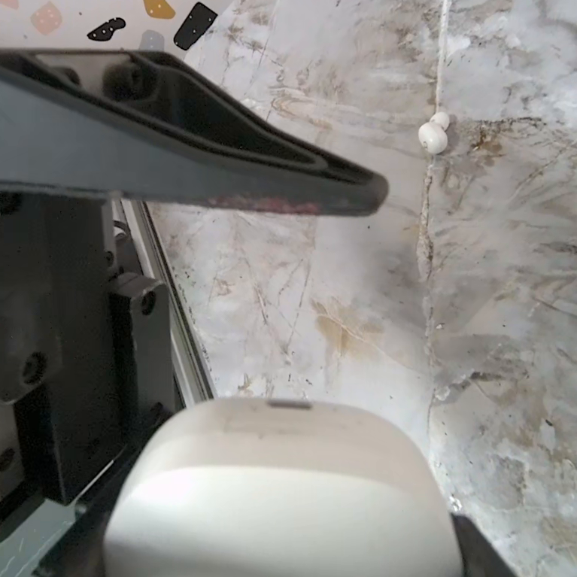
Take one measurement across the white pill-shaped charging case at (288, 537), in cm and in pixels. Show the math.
Physical size ~ 5.6 cm
Endpoints: (107, 528), (458, 546)
Apparent size = sqrt((458 - 107)**2 + (546 - 528)**2) = 351 px
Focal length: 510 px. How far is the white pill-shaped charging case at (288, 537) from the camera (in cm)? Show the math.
Distance from the camera = focal length * physical size / apparent size = 510 * 5.6 / 351 = 8.1 cm
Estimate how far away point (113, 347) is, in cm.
14.3
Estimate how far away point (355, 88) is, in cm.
39.5
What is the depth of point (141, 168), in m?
0.087
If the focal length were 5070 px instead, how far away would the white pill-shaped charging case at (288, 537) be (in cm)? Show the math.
Distance from the camera = focal length * physical size / apparent size = 5070 * 5.6 / 351 = 80.9 cm
